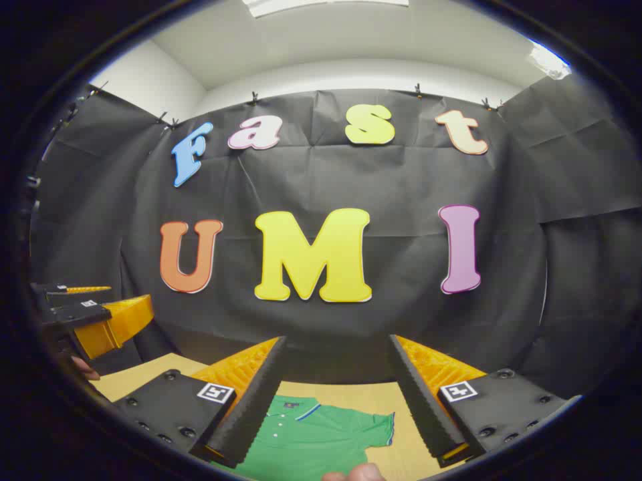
The range from the camera to the wooden table at (364, 395) is 47 centimetres.
The black cloth wall at (504, 280) has a depth from the camera of 52 centimetres.
The range from the camera to the spot at (220, 110) is 78 centimetres.
Measured in 3D, the distance from the wooden table at (364, 395) to the black cloth wall at (504, 280) is 63 centimetres.
The scene depth at the spot at (453, 280) is 55 centimetres.
